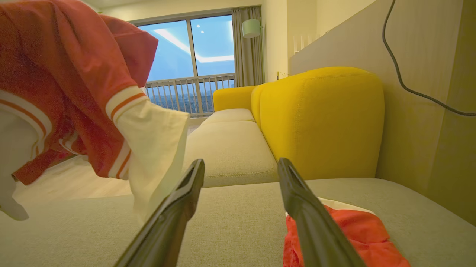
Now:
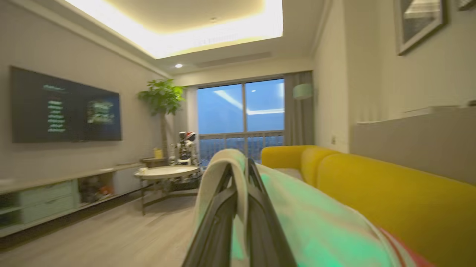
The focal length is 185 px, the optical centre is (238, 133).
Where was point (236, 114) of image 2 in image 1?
[184, 59]
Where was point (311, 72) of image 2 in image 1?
[260, 7]
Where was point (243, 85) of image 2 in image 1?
[188, 22]
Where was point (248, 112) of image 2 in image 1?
[198, 57]
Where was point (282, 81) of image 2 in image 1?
[230, 18]
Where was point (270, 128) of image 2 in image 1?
[222, 71]
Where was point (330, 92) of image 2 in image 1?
[274, 27]
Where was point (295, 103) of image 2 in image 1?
[244, 42]
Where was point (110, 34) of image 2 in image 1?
out of view
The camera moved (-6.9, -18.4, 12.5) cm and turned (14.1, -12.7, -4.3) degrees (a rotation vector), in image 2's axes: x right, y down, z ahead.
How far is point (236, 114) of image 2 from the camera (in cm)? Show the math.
Match in image 1: (184, 59)
Lens distortion: small
Corrected for the turn = (184, 59) rotated by (-14.1, 12.7, 4.3) degrees = (232, 108)
Shift in y = 108 - 114 = -6 px, too small to triangulate
Estimated depth ≈ 368.3 cm
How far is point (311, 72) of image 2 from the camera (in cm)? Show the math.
Match in image 1: (260, 7)
Lens distortion: small
Corrected for the turn = (260, 7) rotated by (-14.1, 12.7, 4.3) degrees = (305, 64)
Shift in y = 64 - 72 = -8 px, too small to triangulate
Estimated depth ≈ 318.2 cm
